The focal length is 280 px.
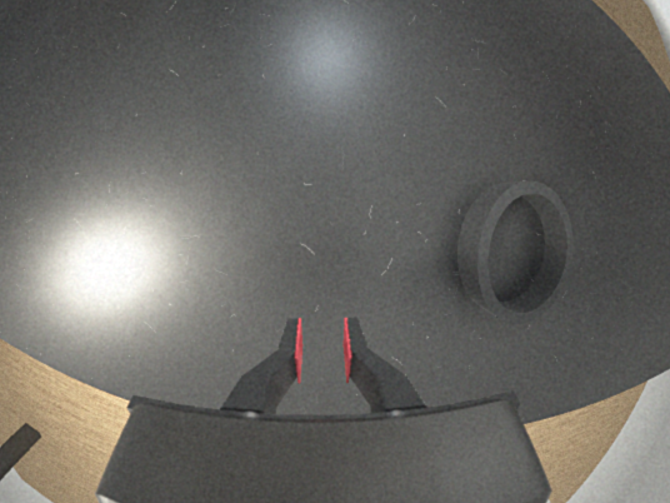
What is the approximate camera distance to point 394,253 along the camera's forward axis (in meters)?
0.163

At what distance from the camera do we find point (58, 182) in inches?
5.21

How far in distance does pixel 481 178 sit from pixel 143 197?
0.215 metres

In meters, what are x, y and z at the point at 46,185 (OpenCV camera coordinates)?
(-0.222, -0.057, 0.131)

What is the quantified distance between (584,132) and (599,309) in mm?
171

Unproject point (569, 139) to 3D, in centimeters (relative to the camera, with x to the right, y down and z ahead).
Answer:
(19.6, -9.5, 16.4)

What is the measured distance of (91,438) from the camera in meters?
1.163

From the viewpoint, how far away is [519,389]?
0.634 feet

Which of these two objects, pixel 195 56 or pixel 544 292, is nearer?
pixel 195 56

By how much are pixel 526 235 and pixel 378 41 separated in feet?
0.540

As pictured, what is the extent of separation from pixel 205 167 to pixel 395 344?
6.32 inches

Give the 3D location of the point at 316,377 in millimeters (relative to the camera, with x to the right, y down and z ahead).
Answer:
(-11, 82, 171)

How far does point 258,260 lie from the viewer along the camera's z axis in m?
0.156

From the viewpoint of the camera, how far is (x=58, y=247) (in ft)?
0.457

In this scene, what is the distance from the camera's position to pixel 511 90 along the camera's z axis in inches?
6.07

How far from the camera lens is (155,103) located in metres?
0.135

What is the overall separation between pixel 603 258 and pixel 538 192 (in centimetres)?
14.5

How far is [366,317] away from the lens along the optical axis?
0.167 m

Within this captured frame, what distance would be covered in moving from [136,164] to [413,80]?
18.0cm
